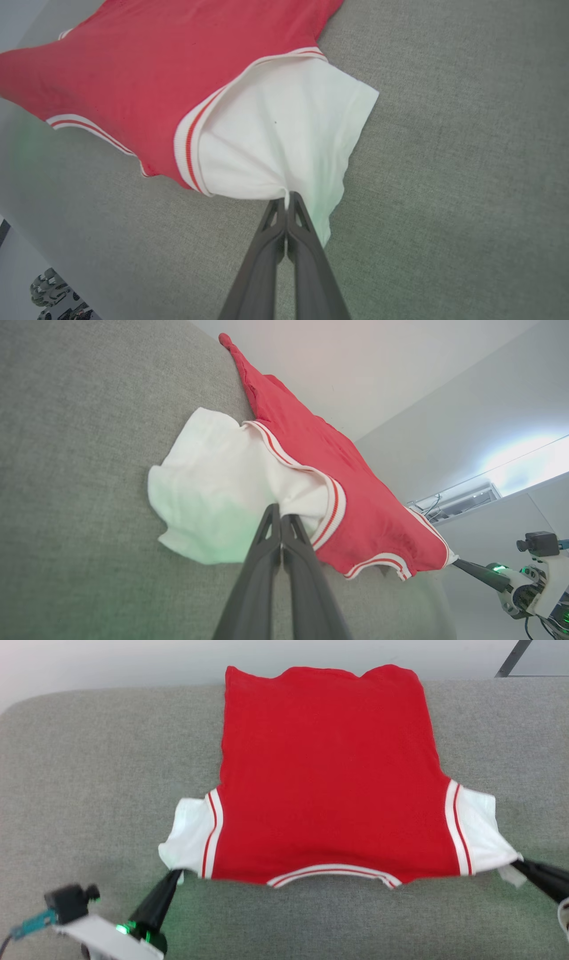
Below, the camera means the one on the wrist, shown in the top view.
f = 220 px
1. Distance from camera to the point at <370, 217>: does it exceed 8 centimetres? (Y/N)
Y.
2. What's the length of the vector from the point at <163, 258> to the point at <204, 178>? I need it in cm. Round it. Don't use digits.
Eleven centimetres.
3. which of the point at <347, 37> and the point at <484, 70> does the camera see from farther away
The point at <347, 37>.
4. Which one is more distant from the lens: the point at <64, 74> or the point at <469, 206>?
The point at <64, 74>.
5. Estimate depth: the point at <163, 258>. I need it in cm. Round it. Don't use digits.
Nineteen centimetres.
6. I need to know: is the point at <204, 178> over 10 centimetres from the camera? (Y/N)
Y.
